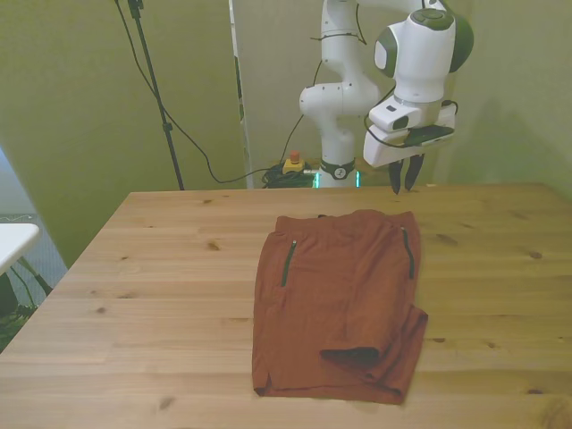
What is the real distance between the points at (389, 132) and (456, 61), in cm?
19.1
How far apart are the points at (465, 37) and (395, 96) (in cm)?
16.3
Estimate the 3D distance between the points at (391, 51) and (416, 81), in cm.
7.8
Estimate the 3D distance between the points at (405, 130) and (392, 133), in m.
0.026
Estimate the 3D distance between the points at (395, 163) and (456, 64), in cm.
21.0
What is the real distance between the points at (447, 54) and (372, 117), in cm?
15.3
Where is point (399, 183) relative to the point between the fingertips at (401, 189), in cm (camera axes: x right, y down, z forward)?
-1.6, -0.9, -3.1
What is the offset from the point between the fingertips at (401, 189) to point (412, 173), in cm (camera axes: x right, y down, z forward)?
1.2, -3.0, -3.3
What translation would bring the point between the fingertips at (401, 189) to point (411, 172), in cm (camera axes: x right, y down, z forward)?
0.9, -3.4, -3.6
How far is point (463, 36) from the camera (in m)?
0.638
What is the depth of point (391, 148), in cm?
67.9
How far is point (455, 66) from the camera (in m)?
0.673
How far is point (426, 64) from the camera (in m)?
0.574
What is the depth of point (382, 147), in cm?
66.8
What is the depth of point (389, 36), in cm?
63.4
